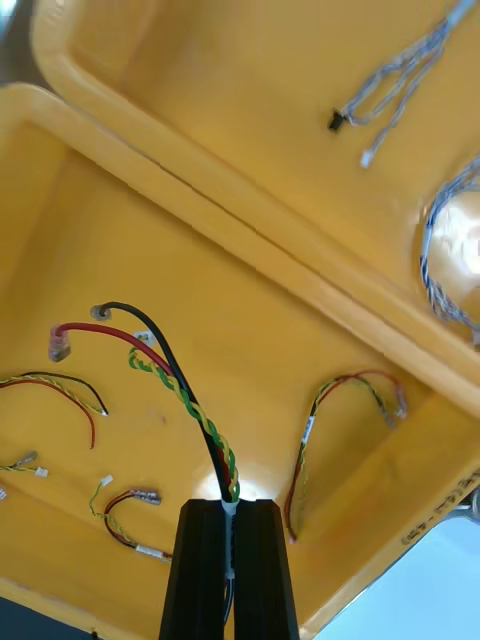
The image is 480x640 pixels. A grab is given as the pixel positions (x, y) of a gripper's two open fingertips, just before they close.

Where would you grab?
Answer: [[91, 437], [264, 404]]

